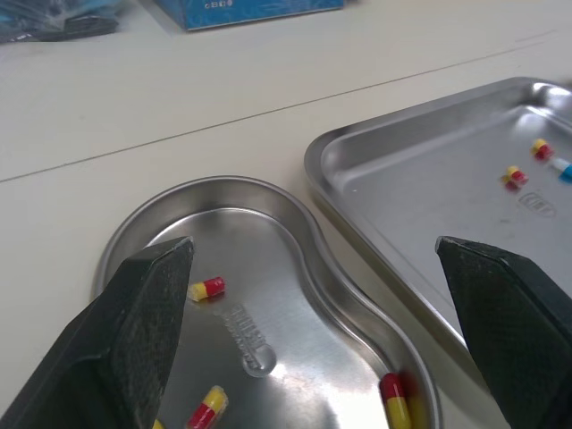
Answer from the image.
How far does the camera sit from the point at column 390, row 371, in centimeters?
about 15.5 centimeters

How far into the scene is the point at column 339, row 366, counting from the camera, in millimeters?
about 155 millimeters

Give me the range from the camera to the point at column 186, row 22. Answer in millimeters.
about 399 millimeters

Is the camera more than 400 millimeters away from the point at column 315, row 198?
no

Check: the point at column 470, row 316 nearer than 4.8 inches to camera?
yes

